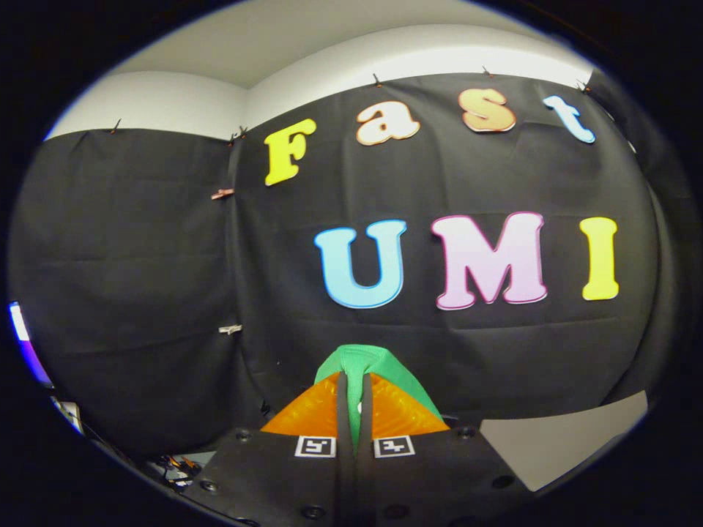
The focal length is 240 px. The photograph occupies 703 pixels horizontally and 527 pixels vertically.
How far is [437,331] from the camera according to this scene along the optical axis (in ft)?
2.266

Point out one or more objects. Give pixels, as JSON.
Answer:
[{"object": "green garment", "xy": [363, 362]}, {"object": "pale table", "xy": [557, 439]}]

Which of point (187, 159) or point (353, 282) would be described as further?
point (187, 159)

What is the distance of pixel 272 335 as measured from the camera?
0.973 meters

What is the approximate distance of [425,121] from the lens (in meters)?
0.702

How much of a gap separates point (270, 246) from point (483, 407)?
1104 millimetres

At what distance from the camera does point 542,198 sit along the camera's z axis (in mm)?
549

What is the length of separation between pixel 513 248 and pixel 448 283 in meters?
0.242

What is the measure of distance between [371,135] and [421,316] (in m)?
0.766

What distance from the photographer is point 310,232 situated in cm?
88.8

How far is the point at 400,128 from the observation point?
74.2cm

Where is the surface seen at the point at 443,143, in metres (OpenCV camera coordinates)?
(0.309, -0.478, 0.681)

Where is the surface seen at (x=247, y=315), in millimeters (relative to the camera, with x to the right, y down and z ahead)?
(-477, 270, 1005)

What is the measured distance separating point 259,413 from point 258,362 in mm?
368

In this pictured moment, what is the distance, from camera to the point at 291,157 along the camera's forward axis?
94.7cm

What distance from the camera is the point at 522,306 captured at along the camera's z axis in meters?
0.581

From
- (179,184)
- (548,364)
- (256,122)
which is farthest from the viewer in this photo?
(256,122)
